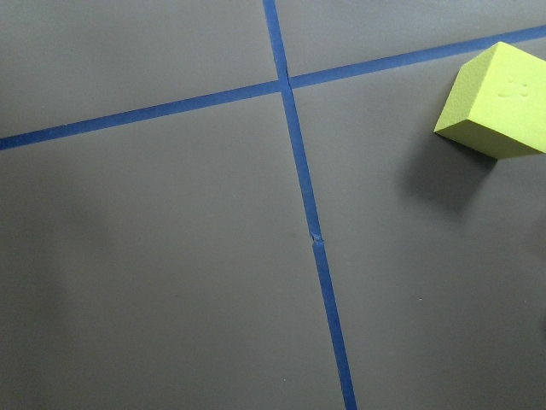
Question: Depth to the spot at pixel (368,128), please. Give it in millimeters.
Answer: ~337 millimeters

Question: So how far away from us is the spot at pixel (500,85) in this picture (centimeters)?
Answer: ~27.7 centimeters

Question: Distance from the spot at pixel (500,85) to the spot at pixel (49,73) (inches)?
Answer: ~14.0 inches

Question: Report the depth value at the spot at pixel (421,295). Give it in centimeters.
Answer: ~34.1 centimeters

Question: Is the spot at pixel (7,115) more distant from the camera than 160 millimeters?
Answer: Yes

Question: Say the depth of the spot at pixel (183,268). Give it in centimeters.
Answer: ~34.1 centimeters

